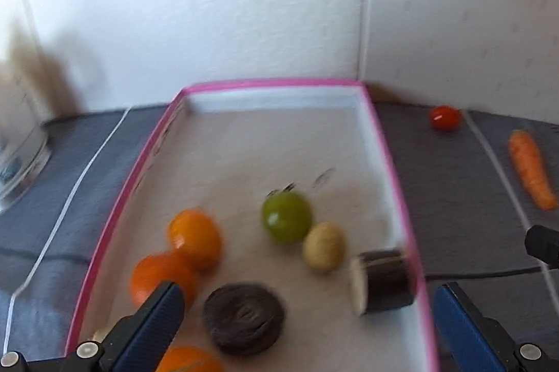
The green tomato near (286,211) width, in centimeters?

3.0 centimeters, roughly.

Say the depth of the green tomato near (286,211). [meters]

The depth is 0.187 meters.

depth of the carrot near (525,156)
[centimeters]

23.8 centimeters, roughly.

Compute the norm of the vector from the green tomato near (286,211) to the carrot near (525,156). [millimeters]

Close to 223 millimeters.

